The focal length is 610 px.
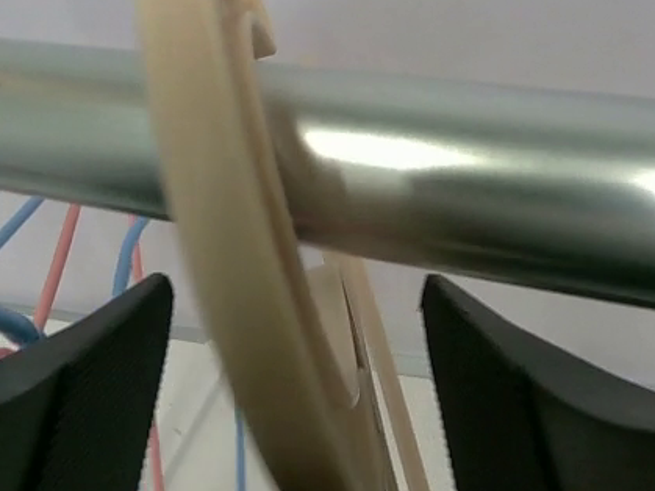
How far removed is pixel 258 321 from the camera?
7.4cm

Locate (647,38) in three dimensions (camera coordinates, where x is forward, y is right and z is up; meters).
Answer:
(0.295, 0.155, 0.101)

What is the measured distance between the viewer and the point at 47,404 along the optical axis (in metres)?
0.08

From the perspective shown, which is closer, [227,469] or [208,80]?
[208,80]

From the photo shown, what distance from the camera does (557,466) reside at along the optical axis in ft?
0.25

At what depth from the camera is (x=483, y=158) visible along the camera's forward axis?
0.09 m

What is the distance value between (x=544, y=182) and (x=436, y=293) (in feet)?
0.21

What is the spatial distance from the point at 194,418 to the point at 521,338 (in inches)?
20.76

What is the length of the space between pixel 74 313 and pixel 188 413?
187 mm

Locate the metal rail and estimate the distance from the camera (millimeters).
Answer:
(547, 193), 82 millimeters

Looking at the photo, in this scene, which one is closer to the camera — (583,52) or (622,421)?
(622,421)

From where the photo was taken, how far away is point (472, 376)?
11.4cm

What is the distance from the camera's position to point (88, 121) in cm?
9.6

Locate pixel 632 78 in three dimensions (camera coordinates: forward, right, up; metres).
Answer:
(0.315, 0.157, 0.086)

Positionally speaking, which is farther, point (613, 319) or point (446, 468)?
point (446, 468)

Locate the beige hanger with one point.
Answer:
(221, 225)

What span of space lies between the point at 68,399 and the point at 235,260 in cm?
3.6

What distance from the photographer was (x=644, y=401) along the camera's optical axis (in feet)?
0.27

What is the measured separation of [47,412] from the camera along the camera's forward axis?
0.263ft
